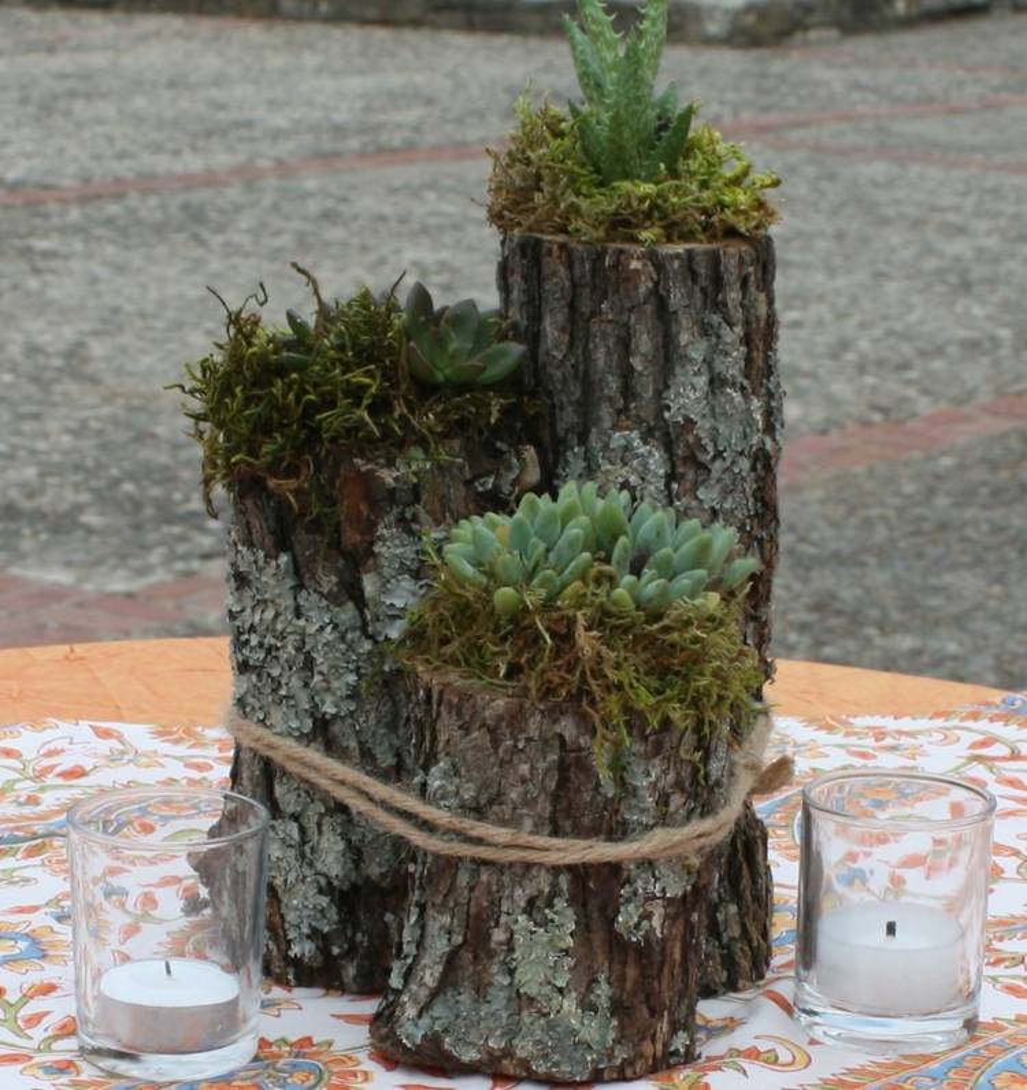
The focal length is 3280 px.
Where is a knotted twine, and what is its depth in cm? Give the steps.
Pixel: (504, 835)
Opposite edges: (237, 741), (788, 782)
Apparent size = sqrt((788 - 237)^2 + (782 - 741)^2) = 553 px
True size ≈ 14.5 cm
Distance = focal length * true size / apparent size = 3280 * 14.5 / 553 = 86.0 cm
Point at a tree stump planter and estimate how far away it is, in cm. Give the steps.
Pixel: (667, 442)
Opposite edges: (629, 245), (766, 968)
Apparent size = sqrt((766 - 629)^2 + (968 - 245)^2) = 736 px
True size ≈ 20.3 cm
Distance = focal length * true size / apparent size = 3280 * 20.3 / 736 = 90.5 cm
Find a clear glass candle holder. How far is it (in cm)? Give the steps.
Pixel: (167, 930)
Opposite edges: (165, 788), (170, 1078)
Apparent size = sqrt((170 - 165)^2 + (1078 - 788)^2) = 290 px
True size ≈ 7.6 cm
Distance = focal length * true size / apparent size = 3280 * 7.6 / 290 = 86.0 cm
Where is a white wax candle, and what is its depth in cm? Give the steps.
Pixel: (890, 959)
Opposite edges: (815, 952), (963, 967)
Apparent size = sqrt((963 - 815)^2 + (967 - 952)^2) = 149 px
True size ≈ 4.0 cm
Distance = focal length * true size / apparent size = 3280 * 4.0 / 149 = 88.1 cm
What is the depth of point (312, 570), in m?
0.90
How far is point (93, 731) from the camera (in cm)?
113.6
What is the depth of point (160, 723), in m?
1.17
